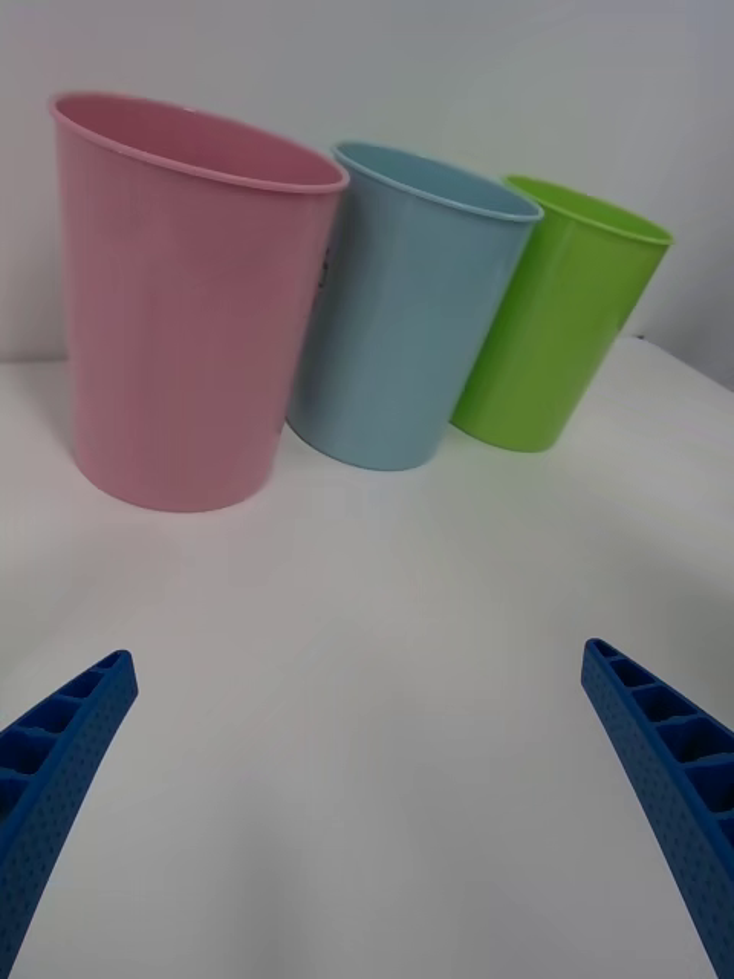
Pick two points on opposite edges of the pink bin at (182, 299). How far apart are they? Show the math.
Physical span ≈ 26.2 cm
Edge pixels: (107, 493), (207, 115)
Apparent span = √((207 − 107)² + (493 − 115)²) = 391 px
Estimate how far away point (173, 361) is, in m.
0.344
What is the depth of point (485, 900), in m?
0.270
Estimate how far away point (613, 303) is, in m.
0.519
